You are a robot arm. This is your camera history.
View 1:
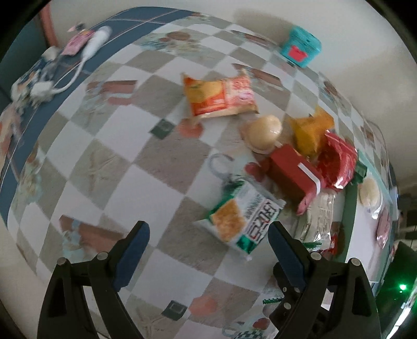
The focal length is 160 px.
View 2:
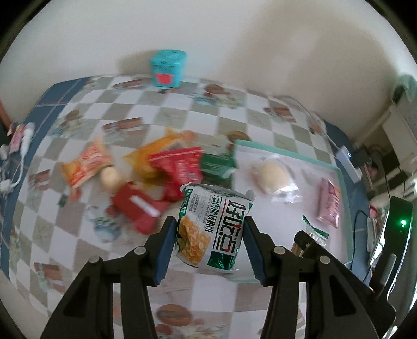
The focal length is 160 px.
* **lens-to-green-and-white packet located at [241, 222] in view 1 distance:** 13.6 centimetres
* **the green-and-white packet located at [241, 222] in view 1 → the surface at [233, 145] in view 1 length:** 9.0 centimetres
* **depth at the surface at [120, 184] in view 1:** 14.9 centimetres
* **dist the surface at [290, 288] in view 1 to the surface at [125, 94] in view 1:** 29.2 centimetres
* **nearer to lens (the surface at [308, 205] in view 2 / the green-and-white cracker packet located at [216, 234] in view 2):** the green-and-white cracker packet located at [216, 234] in view 2
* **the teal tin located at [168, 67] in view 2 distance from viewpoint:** 29.7 centimetres
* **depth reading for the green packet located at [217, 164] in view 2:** 23.0 centimetres
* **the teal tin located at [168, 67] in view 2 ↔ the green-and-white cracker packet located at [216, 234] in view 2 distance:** 36.6 centimetres
